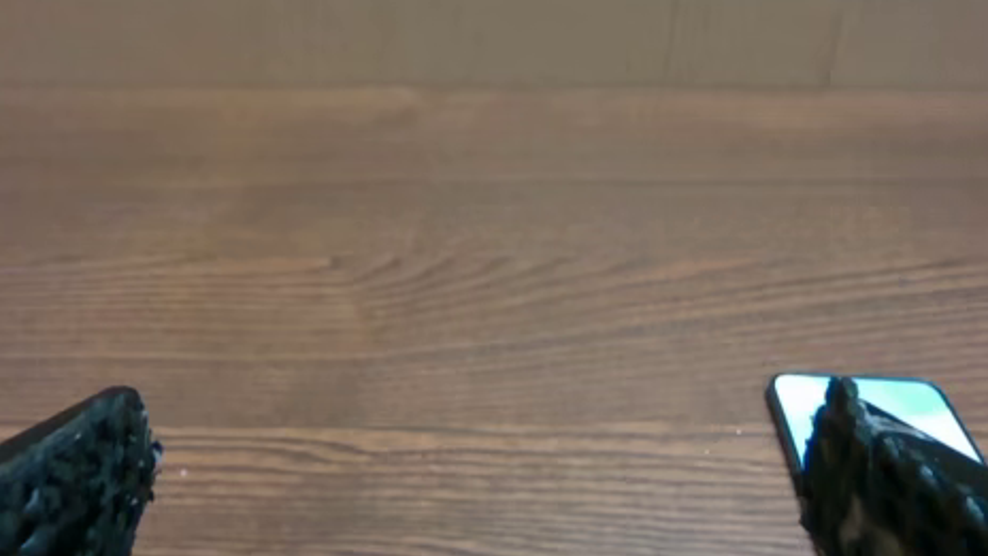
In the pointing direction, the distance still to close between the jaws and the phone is 159 mm.
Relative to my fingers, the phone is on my right.
